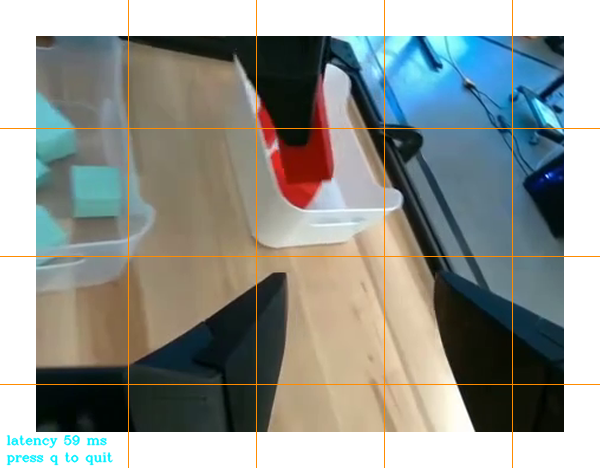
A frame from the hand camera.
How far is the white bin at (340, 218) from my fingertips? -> about 0.243 metres
